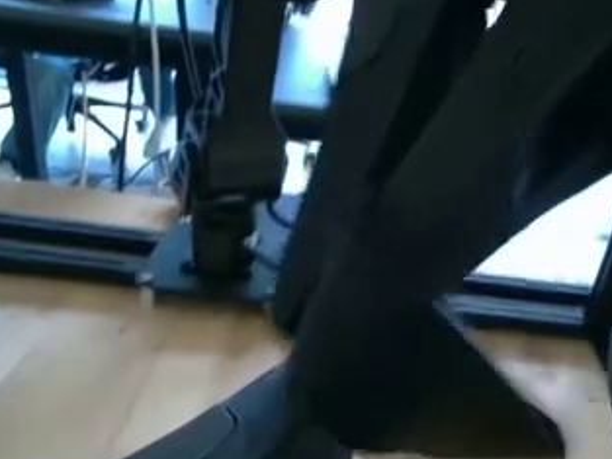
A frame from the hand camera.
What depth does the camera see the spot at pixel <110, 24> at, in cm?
86.3 cm or so.
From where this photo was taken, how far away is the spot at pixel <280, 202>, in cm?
Looks like 67.7 cm.
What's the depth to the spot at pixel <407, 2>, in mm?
Roughly 92 mm.
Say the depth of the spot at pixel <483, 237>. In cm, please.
Maybe 8.3 cm.
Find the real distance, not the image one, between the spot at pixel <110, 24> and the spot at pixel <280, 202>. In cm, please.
37.2 cm
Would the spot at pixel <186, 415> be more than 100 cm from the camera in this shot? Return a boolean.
False
